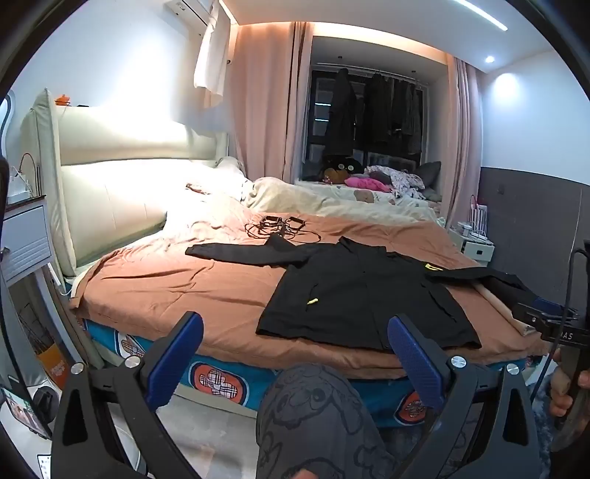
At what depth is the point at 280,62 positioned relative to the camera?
4.936ft

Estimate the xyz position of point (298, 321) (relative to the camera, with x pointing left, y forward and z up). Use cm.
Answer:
(-1.4, 45.5, -14.9)

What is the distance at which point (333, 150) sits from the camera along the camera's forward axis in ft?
7.12

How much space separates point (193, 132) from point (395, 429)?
1.93 meters

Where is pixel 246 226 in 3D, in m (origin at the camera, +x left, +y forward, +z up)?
(0.234, 1.129, 0.117)

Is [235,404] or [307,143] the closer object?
[235,404]

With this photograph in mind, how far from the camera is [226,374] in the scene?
0.45 metres

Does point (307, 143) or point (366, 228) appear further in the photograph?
point (307, 143)

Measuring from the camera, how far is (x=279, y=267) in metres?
0.76

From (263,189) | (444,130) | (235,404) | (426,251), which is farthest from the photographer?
(444,130)

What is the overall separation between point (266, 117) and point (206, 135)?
540mm

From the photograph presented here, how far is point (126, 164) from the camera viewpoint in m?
0.80

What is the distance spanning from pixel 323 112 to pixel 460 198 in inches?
77.11

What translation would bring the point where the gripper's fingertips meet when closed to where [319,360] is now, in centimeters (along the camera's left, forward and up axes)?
(-5.3, 26.6, -17.8)

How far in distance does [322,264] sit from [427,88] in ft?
9.81

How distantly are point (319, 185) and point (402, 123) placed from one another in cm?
114.9

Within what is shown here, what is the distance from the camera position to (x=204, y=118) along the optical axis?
5.337 ft

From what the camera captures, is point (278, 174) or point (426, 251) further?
point (278, 174)

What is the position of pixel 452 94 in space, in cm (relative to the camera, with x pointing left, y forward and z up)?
(-153.7, 136.9, 149.4)

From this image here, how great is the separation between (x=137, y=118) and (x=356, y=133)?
2282mm

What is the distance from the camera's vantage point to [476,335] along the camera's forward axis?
14.59 inches

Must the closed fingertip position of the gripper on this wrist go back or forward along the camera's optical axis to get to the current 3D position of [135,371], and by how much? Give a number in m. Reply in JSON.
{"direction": "back", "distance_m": 0.071}

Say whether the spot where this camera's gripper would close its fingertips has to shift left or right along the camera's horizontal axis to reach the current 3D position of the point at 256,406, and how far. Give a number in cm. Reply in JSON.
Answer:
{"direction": "left", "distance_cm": 8.5}

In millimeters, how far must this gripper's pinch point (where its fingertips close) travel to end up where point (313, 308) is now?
392

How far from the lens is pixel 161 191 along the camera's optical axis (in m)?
1.04

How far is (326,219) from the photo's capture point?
1.23 metres

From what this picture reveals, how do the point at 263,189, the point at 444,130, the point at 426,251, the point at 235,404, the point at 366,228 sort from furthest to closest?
1. the point at 444,130
2. the point at 263,189
3. the point at 366,228
4. the point at 426,251
5. the point at 235,404
